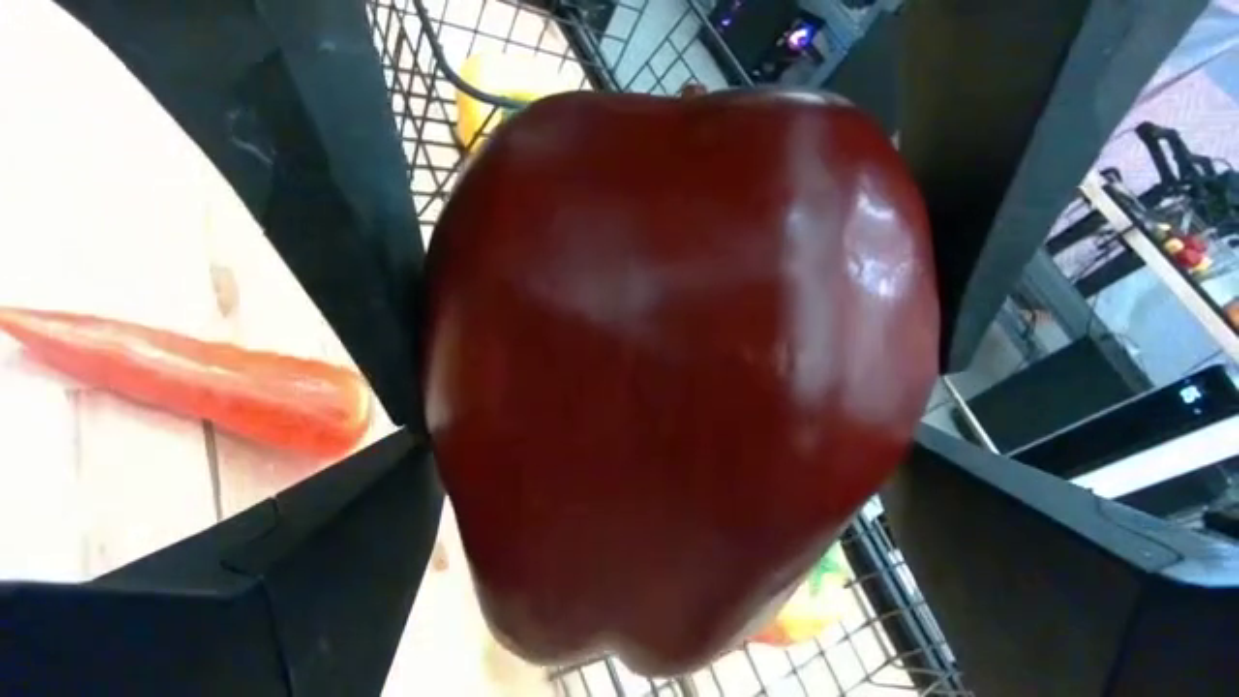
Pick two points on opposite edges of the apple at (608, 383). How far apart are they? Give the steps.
Real size ≈ 6.1 cm
Edge pixels: (426, 383), (934, 383)
Size in the image = 934 - 426 = 508 px
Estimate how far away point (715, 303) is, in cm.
6.4
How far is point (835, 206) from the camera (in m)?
0.066
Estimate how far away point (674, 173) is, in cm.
6.7
